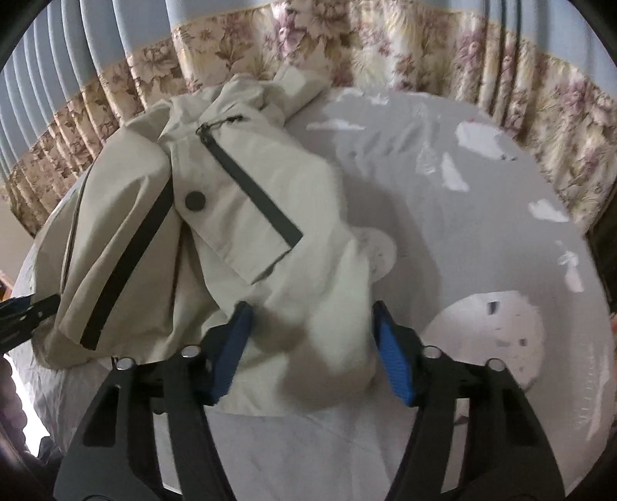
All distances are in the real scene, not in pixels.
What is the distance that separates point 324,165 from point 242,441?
17.8cm

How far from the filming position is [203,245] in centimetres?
14.4

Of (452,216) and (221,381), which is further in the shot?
(452,216)

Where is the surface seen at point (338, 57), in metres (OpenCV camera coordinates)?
(0.078, -0.492, 0.470)

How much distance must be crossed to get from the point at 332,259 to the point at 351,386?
0.205 ft

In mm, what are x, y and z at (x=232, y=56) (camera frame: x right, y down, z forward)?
(-200, -499, 450)

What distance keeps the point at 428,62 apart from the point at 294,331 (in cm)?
70.8

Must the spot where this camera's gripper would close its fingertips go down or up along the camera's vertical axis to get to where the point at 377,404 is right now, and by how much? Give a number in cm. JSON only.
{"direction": "down", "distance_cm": 5.1}

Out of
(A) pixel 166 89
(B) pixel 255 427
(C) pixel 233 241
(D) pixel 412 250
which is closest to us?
(B) pixel 255 427

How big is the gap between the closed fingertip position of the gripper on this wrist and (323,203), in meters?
0.062

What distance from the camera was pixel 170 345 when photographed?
12.4 centimetres

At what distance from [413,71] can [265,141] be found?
48.8 cm

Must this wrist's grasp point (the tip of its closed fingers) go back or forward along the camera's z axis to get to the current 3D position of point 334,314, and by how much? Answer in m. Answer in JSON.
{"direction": "back", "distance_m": 0.023}

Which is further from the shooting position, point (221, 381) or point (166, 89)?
point (166, 89)

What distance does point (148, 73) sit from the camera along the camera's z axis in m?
0.423

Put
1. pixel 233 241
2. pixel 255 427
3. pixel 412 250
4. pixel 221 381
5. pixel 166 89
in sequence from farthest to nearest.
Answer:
pixel 166 89, pixel 412 250, pixel 233 241, pixel 255 427, pixel 221 381

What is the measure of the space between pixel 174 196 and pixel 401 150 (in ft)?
0.793

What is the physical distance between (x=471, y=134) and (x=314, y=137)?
25.2 centimetres

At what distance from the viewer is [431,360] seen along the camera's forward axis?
6.7cm

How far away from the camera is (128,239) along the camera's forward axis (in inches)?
4.58

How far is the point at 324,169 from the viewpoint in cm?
14.6

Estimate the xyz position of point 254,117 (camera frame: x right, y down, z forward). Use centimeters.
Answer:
(-5.3, -12.5, 20.2)

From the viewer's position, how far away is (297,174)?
0.154 metres

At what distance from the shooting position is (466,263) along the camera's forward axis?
6.03 inches

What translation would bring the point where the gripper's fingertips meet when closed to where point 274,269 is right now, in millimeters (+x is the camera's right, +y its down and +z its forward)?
(-20, -24, 1)

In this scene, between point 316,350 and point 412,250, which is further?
point 412,250

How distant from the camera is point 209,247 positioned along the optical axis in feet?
0.472
